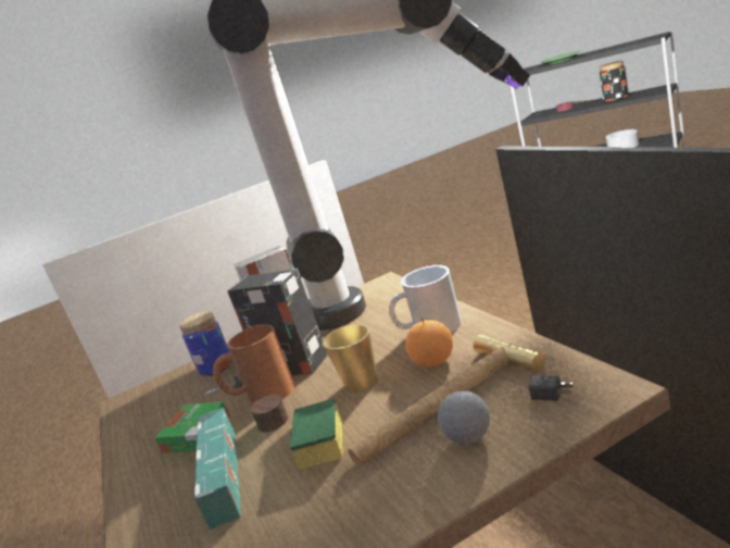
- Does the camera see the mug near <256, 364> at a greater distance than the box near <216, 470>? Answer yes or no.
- Yes.
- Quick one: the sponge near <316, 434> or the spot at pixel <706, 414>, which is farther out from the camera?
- The spot at pixel <706, 414>.
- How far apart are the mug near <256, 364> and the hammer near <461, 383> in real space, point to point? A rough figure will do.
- 31 cm.
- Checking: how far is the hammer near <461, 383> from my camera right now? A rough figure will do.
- 78 cm.
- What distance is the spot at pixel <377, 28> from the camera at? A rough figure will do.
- 107 cm.
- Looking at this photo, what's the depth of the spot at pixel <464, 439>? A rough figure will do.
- 68 cm.
